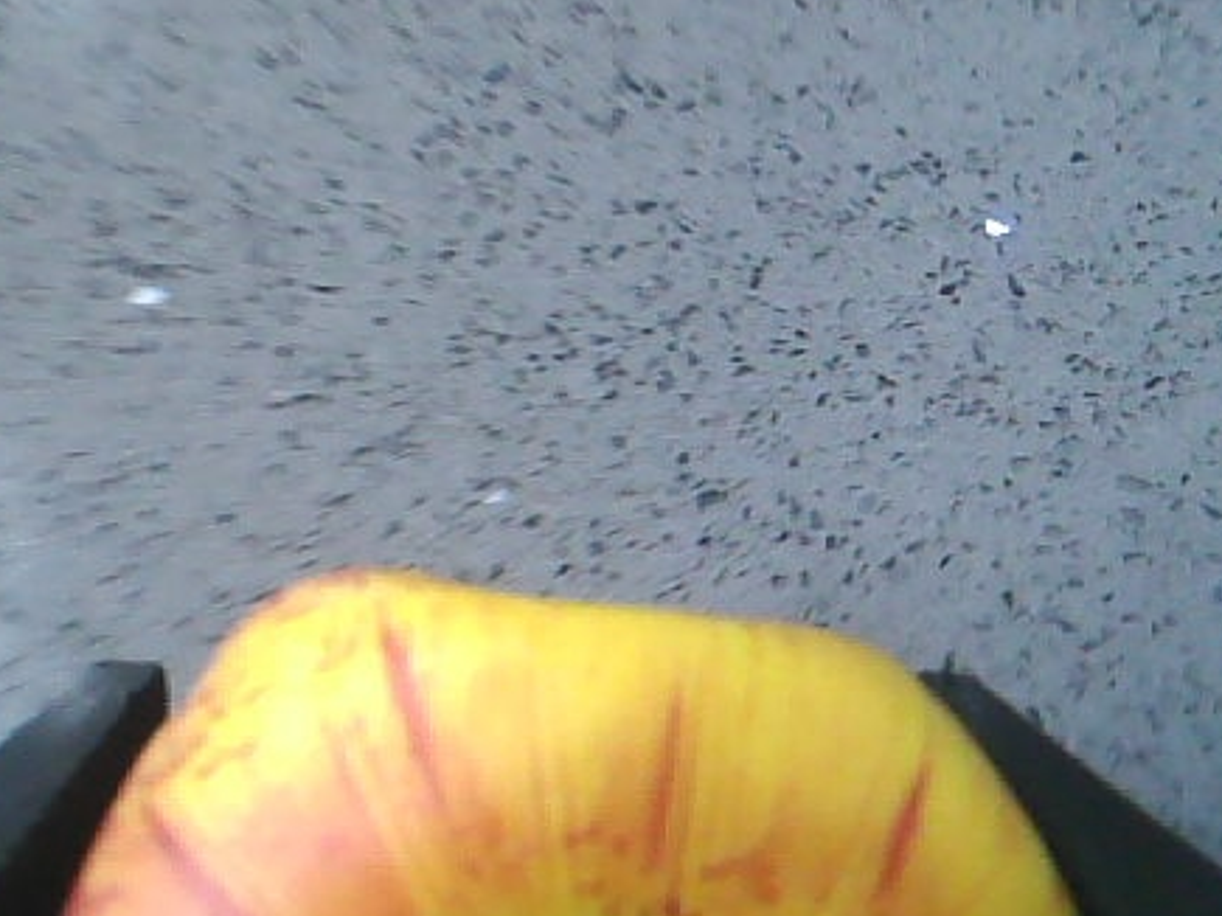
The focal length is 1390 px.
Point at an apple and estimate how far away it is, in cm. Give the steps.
Location: (467, 861)
Endpoints: (91, 855), (1046, 855)
Apparent size = 1046 - 91 = 955 px
Real size: about 5.9 cm
Depth = focal length * real size / apparent size = 1390 * 5.9 / 955 = 8.6 cm
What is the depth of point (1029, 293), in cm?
22.8
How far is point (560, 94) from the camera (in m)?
0.238
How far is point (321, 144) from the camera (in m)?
0.234
